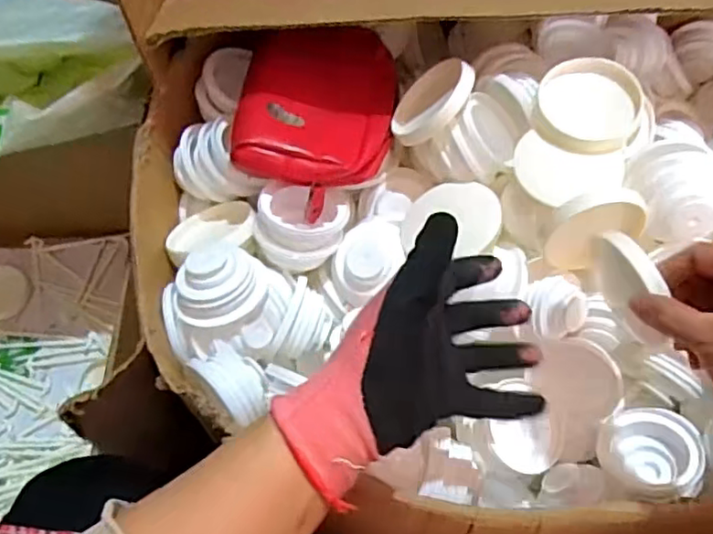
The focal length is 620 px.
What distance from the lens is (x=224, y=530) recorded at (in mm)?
296

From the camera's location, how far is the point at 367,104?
1.795ft

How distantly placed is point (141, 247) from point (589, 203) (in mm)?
339

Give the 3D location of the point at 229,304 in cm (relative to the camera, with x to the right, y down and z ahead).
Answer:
(-9.7, 2.8, 47.2)

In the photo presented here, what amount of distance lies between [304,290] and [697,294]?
27.9 cm

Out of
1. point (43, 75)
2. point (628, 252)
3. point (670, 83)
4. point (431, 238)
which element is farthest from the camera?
point (43, 75)

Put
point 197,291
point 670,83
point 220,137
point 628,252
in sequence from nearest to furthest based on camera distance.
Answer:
point 628,252 < point 197,291 < point 220,137 < point 670,83

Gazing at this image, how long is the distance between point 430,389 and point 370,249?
0.585ft

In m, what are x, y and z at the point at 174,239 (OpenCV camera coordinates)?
(-0.159, -0.024, 0.538)

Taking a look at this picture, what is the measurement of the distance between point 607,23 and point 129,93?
46.5 cm

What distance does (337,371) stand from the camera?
1.054 feet

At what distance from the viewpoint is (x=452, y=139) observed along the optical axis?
493mm

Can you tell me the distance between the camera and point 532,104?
1.616ft

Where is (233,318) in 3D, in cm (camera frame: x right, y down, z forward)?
(-9.4, 4.0, 47.4)

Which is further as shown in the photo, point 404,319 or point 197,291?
point 197,291

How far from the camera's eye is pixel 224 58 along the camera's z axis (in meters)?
0.586

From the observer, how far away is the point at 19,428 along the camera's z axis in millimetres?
793

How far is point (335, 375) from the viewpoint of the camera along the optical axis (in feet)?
1.048

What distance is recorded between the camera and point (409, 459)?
445mm

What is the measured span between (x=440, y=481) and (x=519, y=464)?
77 millimetres

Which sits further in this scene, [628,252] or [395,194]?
[395,194]

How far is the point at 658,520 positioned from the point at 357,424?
22.3cm

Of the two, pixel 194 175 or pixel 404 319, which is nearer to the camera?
pixel 404 319
